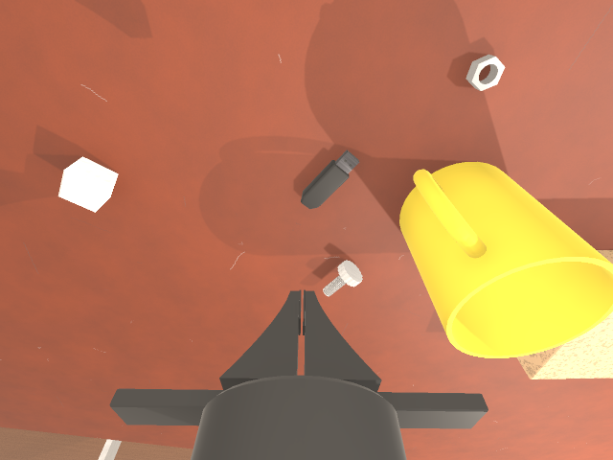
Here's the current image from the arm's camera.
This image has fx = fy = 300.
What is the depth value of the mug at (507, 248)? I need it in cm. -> 15 cm
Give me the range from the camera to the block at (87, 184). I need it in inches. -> 8 in
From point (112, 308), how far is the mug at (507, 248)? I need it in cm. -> 36 cm
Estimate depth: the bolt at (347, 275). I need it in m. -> 0.26 m
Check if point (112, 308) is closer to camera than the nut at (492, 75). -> No
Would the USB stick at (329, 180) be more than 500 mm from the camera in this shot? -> No
